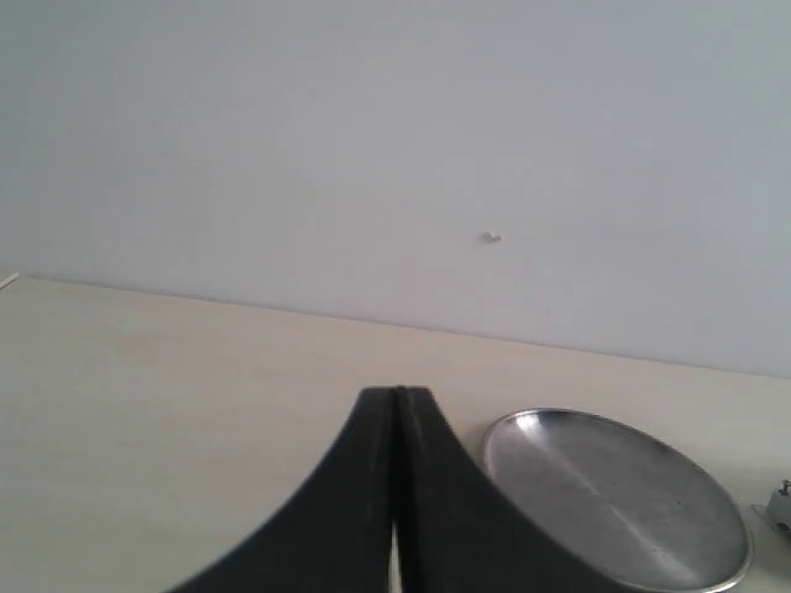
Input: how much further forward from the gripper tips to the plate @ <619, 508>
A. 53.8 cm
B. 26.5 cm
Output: B.
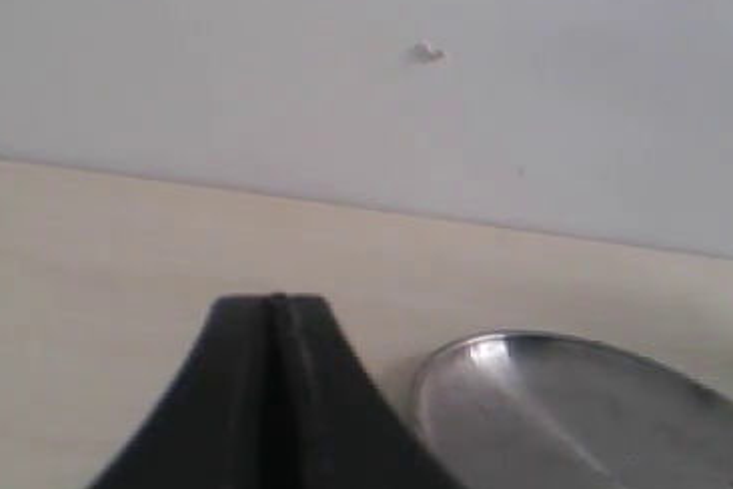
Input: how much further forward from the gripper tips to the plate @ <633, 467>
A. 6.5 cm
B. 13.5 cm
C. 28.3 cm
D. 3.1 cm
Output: C.
